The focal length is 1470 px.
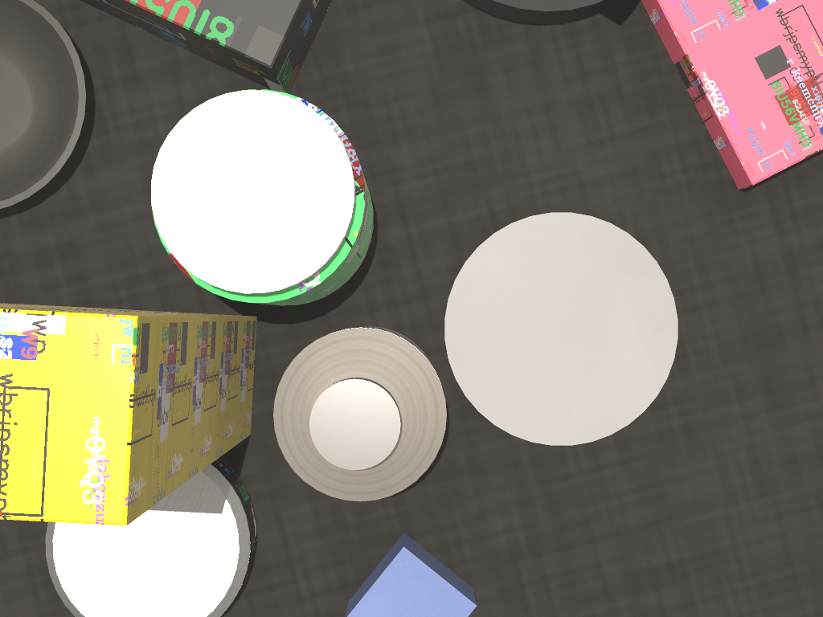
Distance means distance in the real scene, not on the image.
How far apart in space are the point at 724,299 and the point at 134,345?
34.8cm

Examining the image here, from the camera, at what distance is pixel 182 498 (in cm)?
60.6

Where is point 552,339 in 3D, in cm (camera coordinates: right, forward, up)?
(6.1, 63.8, -1.3)

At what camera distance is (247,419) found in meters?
0.623

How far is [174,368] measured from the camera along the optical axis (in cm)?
42.2

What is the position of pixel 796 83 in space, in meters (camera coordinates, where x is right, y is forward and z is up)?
(0.161, 0.616, 0.094)

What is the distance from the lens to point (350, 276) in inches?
24.64

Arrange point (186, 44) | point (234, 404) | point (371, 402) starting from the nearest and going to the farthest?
point (371, 402), point (234, 404), point (186, 44)

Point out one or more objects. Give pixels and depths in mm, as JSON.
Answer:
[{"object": "jar", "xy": [262, 199], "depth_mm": 495}, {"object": "bottle", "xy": [360, 414], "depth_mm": 483}]

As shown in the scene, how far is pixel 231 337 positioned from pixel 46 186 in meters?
0.144

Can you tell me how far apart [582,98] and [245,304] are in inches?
6.80

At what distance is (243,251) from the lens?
49.5cm

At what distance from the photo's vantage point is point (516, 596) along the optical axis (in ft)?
2.103

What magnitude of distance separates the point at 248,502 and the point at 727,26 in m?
0.286

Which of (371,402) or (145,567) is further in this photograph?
(145,567)

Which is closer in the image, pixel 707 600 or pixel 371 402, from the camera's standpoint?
pixel 371 402

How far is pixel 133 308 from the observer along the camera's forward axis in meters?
0.642

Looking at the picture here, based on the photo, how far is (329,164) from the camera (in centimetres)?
49.5
